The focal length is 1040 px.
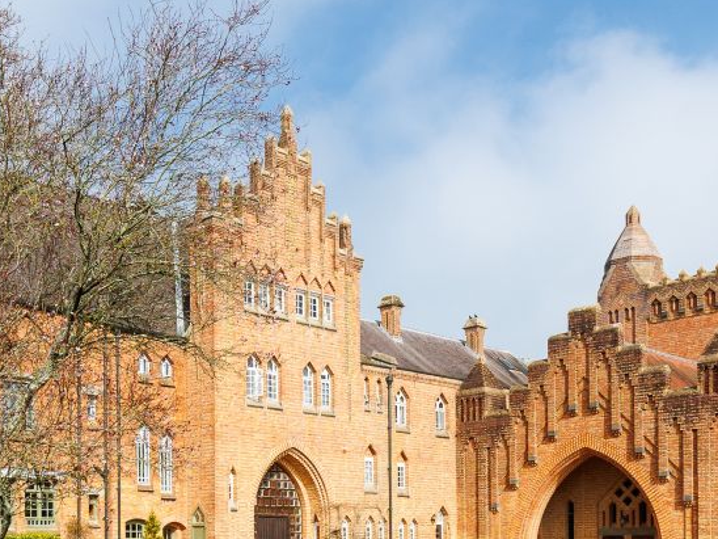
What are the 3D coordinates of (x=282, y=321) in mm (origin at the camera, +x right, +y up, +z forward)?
(-2661, -1849, 35825)

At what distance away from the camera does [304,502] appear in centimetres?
3682

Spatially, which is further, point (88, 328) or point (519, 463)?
point (519, 463)

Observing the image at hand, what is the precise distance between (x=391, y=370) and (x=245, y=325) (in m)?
7.92

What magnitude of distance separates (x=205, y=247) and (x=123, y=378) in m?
14.1

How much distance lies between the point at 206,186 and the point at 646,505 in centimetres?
2648

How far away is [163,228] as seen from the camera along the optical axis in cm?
1352

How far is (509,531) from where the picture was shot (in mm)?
38755

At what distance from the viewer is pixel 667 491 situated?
112ft

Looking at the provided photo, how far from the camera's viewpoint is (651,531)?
36.3 meters

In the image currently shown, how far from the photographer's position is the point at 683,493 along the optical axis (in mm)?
33579

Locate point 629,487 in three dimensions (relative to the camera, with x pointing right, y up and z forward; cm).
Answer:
(981, -792, 3730)

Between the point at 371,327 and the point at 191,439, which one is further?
the point at 371,327

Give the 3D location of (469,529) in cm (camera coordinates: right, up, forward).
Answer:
(438, -1029, 4042)

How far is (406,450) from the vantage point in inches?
1582

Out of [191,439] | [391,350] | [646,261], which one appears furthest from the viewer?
[646,261]

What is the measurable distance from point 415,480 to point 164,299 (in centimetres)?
2478

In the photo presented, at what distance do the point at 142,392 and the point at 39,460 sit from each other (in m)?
2.16

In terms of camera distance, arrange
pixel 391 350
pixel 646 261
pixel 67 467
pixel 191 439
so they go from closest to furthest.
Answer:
pixel 67 467 < pixel 191 439 < pixel 391 350 < pixel 646 261

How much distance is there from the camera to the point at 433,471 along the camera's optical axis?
40.9m

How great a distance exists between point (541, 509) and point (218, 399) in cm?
1344

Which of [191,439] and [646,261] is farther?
[646,261]

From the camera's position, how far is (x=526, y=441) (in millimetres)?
38785
